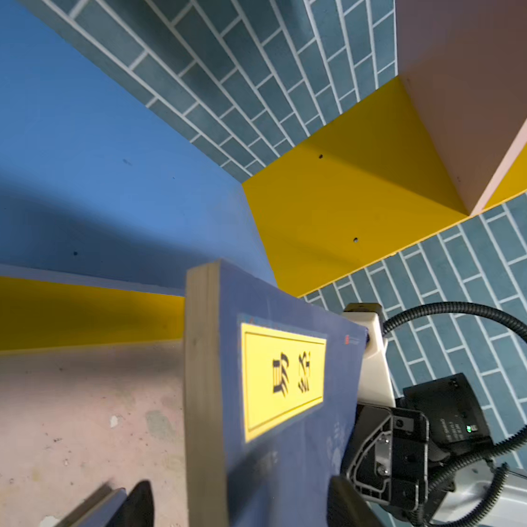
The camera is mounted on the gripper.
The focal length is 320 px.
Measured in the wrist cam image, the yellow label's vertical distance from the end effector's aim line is 22 millimeters up.
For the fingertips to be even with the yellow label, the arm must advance 32 millimeters.
